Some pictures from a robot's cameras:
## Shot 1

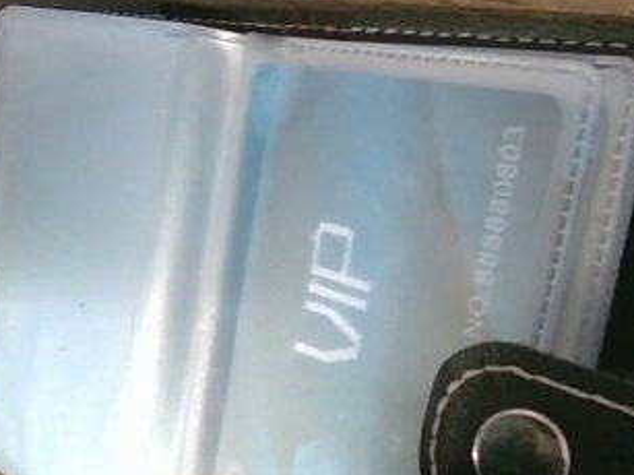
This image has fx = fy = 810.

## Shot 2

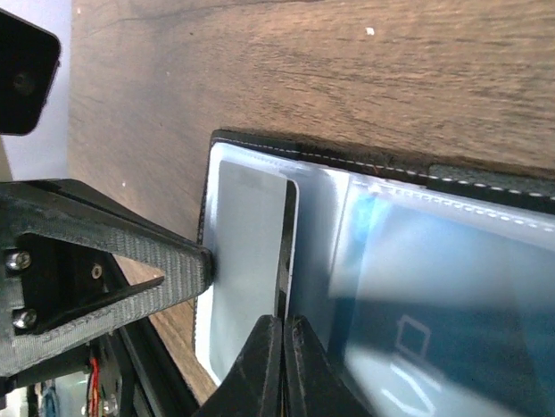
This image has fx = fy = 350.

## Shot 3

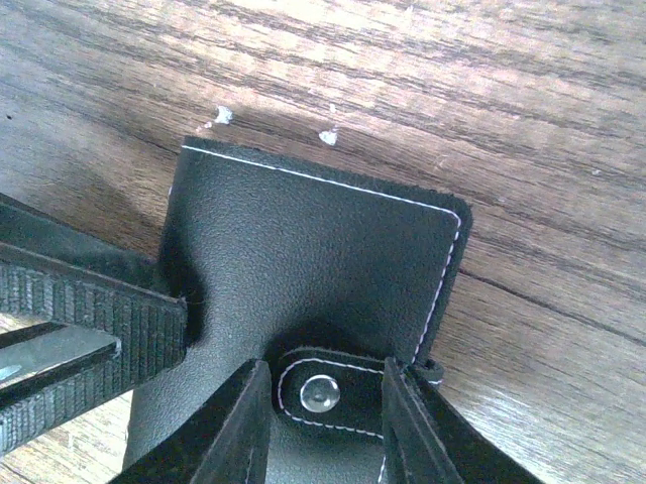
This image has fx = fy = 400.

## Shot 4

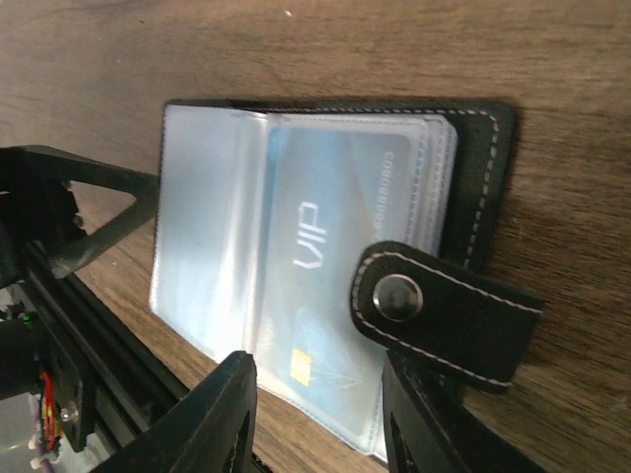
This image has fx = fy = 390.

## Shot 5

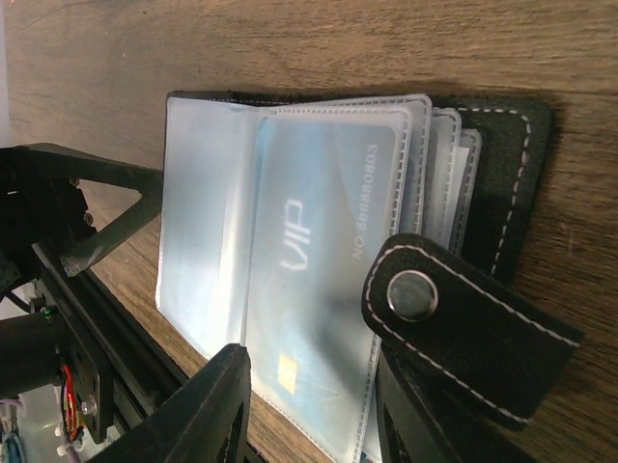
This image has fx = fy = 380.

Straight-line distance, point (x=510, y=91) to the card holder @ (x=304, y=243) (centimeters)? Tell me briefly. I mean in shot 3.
Looks like 6.5 cm.
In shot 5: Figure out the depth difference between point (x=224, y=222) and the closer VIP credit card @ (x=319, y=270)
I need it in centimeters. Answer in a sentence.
That's about 3.1 cm.
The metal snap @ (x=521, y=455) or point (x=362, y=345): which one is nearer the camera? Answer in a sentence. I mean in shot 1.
The metal snap @ (x=521, y=455) is closer.
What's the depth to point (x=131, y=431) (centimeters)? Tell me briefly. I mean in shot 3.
Close to 11.1 cm.
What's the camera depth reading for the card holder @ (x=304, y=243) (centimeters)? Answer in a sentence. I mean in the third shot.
That's 9.3 cm.
